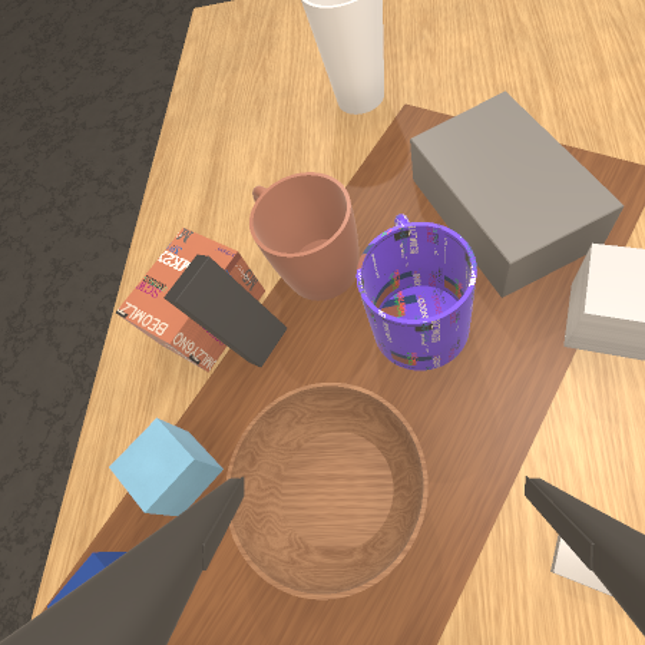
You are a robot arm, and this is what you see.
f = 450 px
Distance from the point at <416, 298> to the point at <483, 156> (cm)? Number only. 12.5
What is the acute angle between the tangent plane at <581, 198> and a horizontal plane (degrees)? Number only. 0
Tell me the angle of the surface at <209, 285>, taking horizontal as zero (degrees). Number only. 66
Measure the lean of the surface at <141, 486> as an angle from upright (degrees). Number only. 90
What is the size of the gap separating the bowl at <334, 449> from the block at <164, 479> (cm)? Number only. 2.7
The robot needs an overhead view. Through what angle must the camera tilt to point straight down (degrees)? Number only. 30
